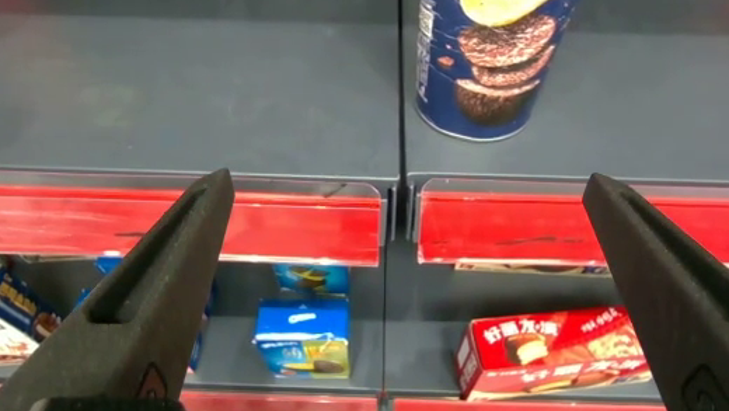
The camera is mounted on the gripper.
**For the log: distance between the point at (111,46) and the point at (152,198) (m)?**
0.136

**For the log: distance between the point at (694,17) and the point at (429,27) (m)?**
0.241

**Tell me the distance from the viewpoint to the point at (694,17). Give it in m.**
0.324

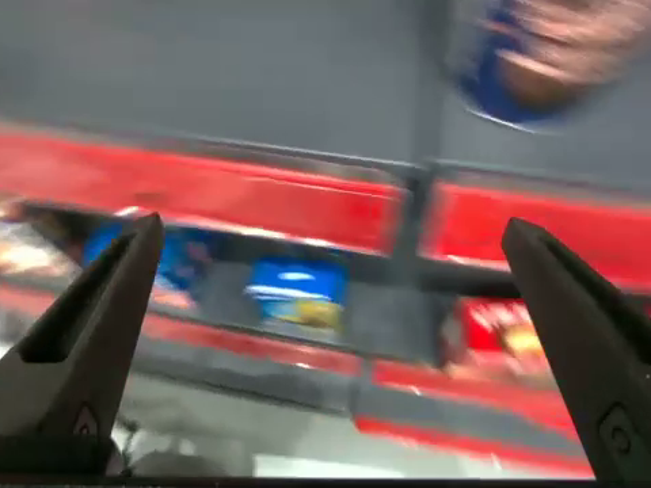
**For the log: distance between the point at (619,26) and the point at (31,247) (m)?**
0.580

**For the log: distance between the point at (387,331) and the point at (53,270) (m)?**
0.449

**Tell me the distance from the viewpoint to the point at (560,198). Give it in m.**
0.207

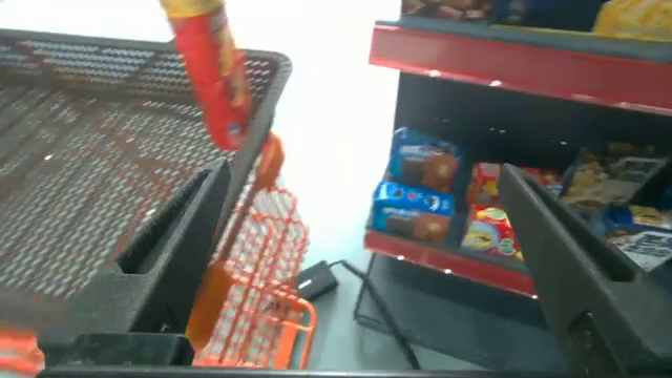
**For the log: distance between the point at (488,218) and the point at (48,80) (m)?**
0.703

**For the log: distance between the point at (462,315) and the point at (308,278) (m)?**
0.485

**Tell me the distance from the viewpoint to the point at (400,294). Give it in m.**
1.044

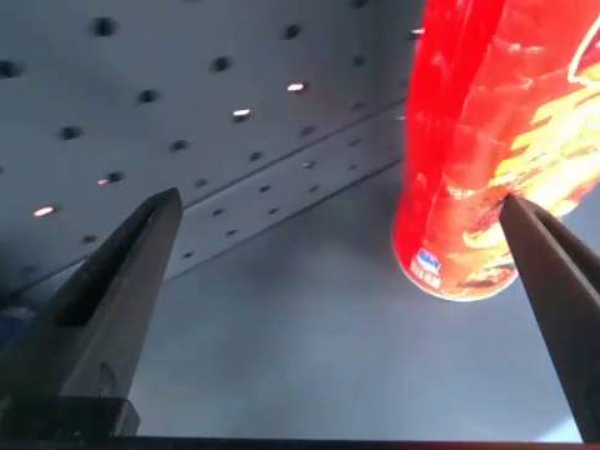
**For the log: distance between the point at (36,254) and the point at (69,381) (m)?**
0.110

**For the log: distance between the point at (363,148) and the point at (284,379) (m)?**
0.120

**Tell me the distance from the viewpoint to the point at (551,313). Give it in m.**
0.096

